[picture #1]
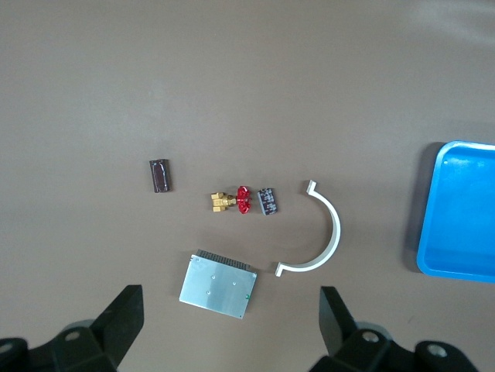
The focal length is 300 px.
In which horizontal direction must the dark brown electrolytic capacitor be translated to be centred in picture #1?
right

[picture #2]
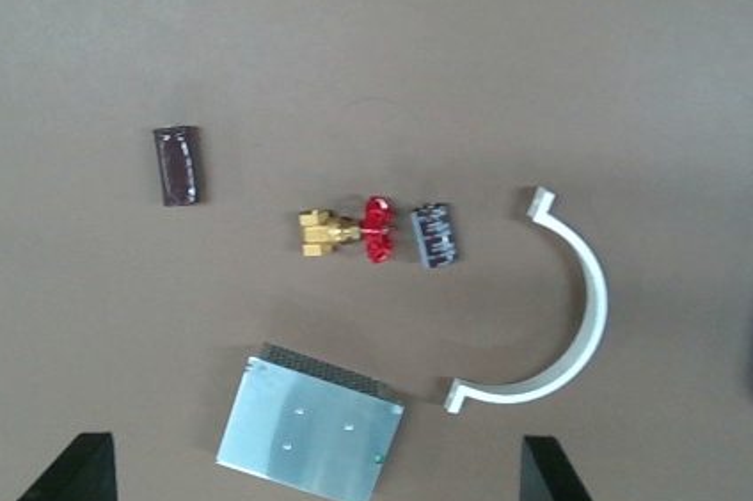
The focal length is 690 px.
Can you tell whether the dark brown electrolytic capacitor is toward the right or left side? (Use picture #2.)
left

